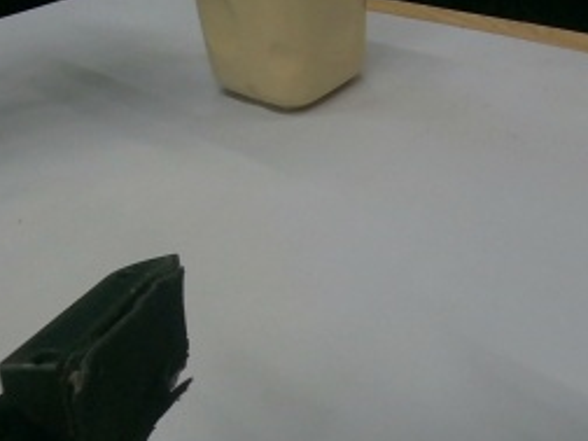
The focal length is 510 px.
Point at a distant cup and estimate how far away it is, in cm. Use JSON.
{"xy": [283, 36], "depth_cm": 27.5}
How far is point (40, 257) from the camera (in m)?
0.22
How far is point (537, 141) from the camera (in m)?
0.28
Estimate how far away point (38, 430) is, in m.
0.06
